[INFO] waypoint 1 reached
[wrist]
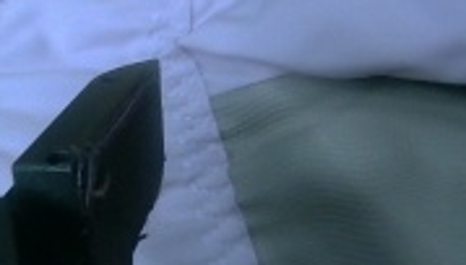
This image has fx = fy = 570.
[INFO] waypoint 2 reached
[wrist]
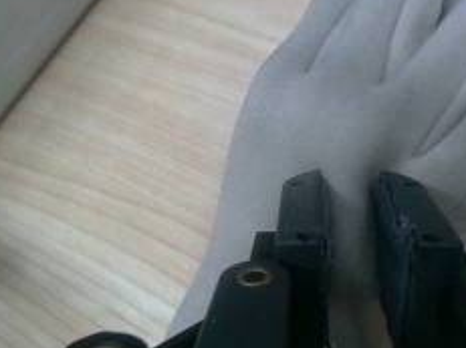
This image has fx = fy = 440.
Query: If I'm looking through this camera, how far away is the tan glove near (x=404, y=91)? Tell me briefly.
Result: It's about 117 millimetres away.
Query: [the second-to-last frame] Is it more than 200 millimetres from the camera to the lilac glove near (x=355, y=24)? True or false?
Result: False.
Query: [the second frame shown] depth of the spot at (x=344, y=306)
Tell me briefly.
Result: Maybe 88 millimetres.
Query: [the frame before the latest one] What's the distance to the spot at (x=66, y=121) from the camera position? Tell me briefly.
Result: I'd say 80 millimetres.
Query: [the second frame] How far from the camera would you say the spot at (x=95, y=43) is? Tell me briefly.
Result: I'd say 230 millimetres.
